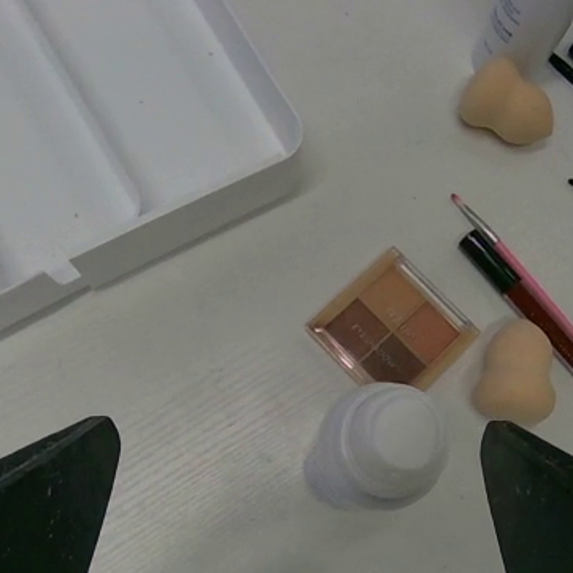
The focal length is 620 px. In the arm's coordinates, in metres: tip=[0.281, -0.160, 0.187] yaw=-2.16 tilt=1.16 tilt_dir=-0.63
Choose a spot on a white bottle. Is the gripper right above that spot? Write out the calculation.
White bottle: at (376, 445)
Spot straight below the gripper: (278, 488)
Error right in the picture: about 0.023 m
Error up in the picture: about 0.000 m
Picture right, in the arm's axes = (cos(yaw), sin(yaw)) = (cos(-2.16), sin(-2.16)) = (-0.556, -0.831)
Picture up, in the arm's axes = (-sin(yaw), cos(yaw)) = (0.831, -0.556)
Move = error right * picture right + error up * picture up = 0.023 * (-0.556, -0.831) + 0.000 * (0.831, -0.556) = (-0.013, -0.019) m
Target = tip + move = (0.281, -0.160) + (-0.013, -0.019) = (0.268, -0.179) m
Distance to move = sqrt((-0.013)^2 + (-0.019)^2) = 0.023 m
Lined up (within 0.02 m)? 0.023 >= 0.02, so no
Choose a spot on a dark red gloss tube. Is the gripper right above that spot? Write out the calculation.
Dark red gloss tube: at (527, 303)
Spot straight below the gripper: (278, 488)
Error right in the picture: about 0.133 m
Error up in the picture: about 0.098 m
Picture right, in the arm's axes = (cos(yaw), sin(yaw)) = (cos(-2.16), sin(-2.16)) = (-0.556, -0.831)
Picture up, in the arm's axes = (-sin(yaw), cos(yaw)) = (0.831, -0.556)
Move = error right * picture right + error up * picture up = 0.133 * (-0.556, -0.831) + 0.098 * (0.831, -0.556) = (0.007, -0.165) m
Target = tip + move = (0.281, -0.160) + (0.007, -0.165) = (0.288, -0.325) m
Distance to move = sqrt(0.007^2 + (-0.165)^2) = 0.165 m
Lined up (within 0.02 m)? 0.165 >= 0.02, so no
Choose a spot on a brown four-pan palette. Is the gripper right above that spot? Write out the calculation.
Brown four-pan palette: at (392, 319)
Spot straight below the gripper: (278, 488)
Error right in the picture: about 0.058 m
Error up in the picture: about 0.088 m
Picture right, in the arm's axes = (cos(yaw), sin(yaw)) = (cos(-2.16), sin(-2.16)) = (-0.556, -0.831)
Picture up, in the arm's axes = (-sin(yaw), cos(yaw)) = (0.831, -0.556)
Move = error right * picture right + error up * picture up = 0.058 * (-0.556, -0.831) + 0.088 * (0.831, -0.556) = (0.041, -0.097) m
Target = tip + move = (0.281, -0.160) + (0.041, -0.097) = (0.322, -0.257) m
Distance to move = sqrt(0.041^2 + (-0.097)^2) = 0.105 m
Lined up (within 0.02 m)? 0.105 >= 0.02, so no
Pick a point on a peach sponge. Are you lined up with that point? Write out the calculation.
Peach sponge: at (518, 370)
Spot straight below the gripper: (278, 488)
Error right in the picture: about 0.115 m
Error up in the picture: about 0.055 m
Picture right, in the arm's axes = (cos(yaw), sin(yaw)) = (cos(-2.16), sin(-2.16)) = (-0.556, -0.831)
Picture up, in the arm's axes = (-sin(yaw), cos(yaw)) = (0.831, -0.556)
Move = error right * picture right + error up * picture up = 0.115 * (-0.556, -0.831) + 0.055 * (0.831, -0.556) = (-0.018, -0.126) m
Target = tip + move = (0.281, -0.160) + (-0.018, -0.126) = (0.263, -0.286) m
Distance to move = sqrt((-0.018)^2 + (-0.126)^2) = 0.127 m
Lined up (within 0.02 m)? 0.127 >= 0.02, so no
